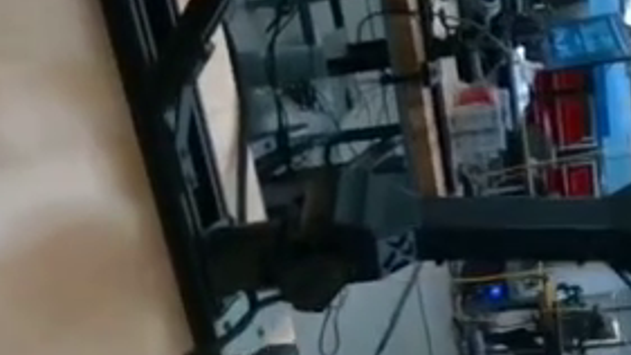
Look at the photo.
Depth estimate for the spot at x=104, y=111, please. I need it in feet. Number only.
1.7
Which of these is closer to the viewer: the spot at x=591, y=120 or the spot at x=515, y=144?
spot at x=515, y=144
distance from camera to the spot at x=504, y=333, in feet? Number only.
15.3
From where the camera sits, does the spot at x=63, y=317 lie nearer than the spot at x=333, y=66? Reply YES or NO.
YES.
Measure how far the spot at x=63, y=214 and the spot at x=515, y=144 are from each other. I need it in feet. Number only.
6.3
For this image, determine the depth of the spot at x=63, y=214. I need it in feet. Number only.
1.6
Calculate the distance from the spot at x=333, y=66 to the spot at x=504, y=333. I need it in feet. Number only.
8.1
